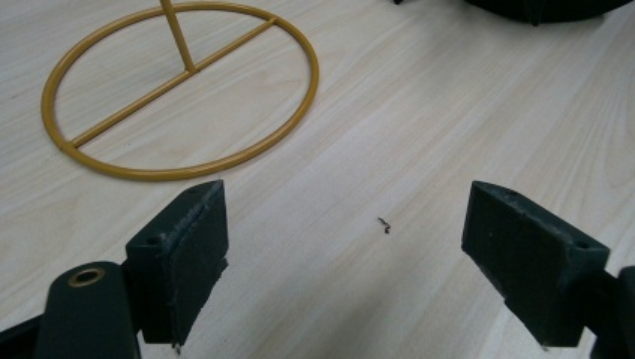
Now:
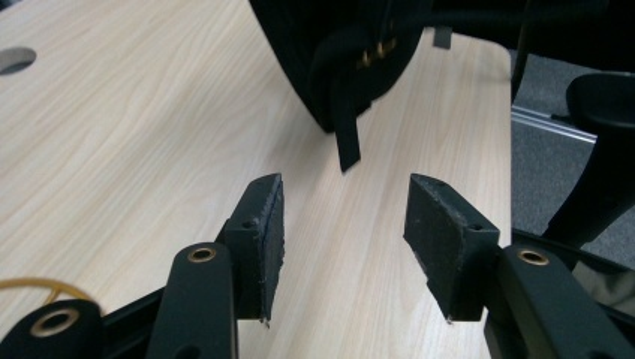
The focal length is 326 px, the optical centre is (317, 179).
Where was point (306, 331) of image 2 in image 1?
[504, 117]
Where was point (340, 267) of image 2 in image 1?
[550, 84]
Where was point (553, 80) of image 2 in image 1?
out of view
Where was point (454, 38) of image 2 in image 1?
out of view
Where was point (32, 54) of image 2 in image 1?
out of view
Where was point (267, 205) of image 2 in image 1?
on the gripper
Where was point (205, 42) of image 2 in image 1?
out of view
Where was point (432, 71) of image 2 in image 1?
out of view
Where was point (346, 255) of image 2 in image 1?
[559, 78]
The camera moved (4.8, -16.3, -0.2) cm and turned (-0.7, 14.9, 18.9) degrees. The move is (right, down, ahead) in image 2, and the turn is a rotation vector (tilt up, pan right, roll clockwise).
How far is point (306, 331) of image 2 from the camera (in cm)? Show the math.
Same point in image 1: (504, 117)
Lens distortion: small
Corrected for the turn = (504, 117) rotated by (0.7, -14.9, -18.9) degrees = (379, 80)
Parallax in y = 80 - 331 = -251 px
Pixels from centre = 80 - 179 = -99 px
Depth = (focal length * move down - pixels from centre * move ahead) / parallax = (326 * (-16.3) - (-99) * (-0.2)) / (-251) = (-5313.8 - 19.8) / (-251) = -5333.6 / (-251) = 21.2 cm
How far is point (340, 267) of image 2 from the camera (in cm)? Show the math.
Same point in image 1: (550, 84)
Lens distortion: small
Corrected for the turn = (550, 84) rotated by (0.7, -14.9, -18.9) degrees = (405, 42)
Parallax in y = 42 - 267 = -225 px
Pixels from centre = 42 - 179 = -137 px
Depth = (focal length * move down - pixels from centre * move ahead) / parallax = (326 * (-16.3) - (-137) * (-0.2)) / (-225) = (-5313.8 - 27.4) / (-225) = -5341.2 / (-225) = 23.7 cm
